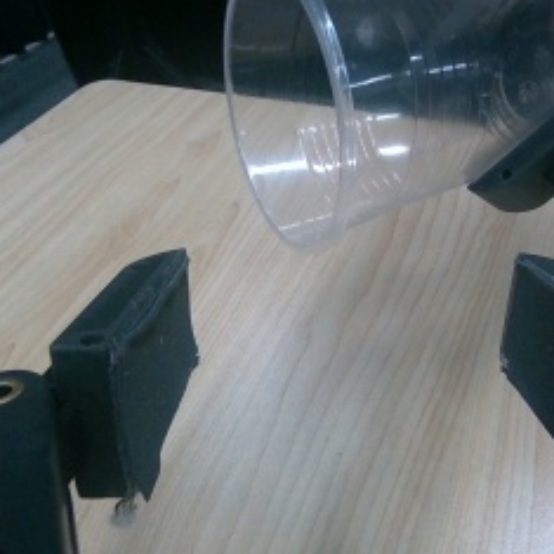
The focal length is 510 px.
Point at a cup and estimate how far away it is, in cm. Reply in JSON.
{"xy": [394, 83], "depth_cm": 10.9}
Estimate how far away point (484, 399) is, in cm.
23.7
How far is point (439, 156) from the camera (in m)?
0.128
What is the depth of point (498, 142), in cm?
13.9
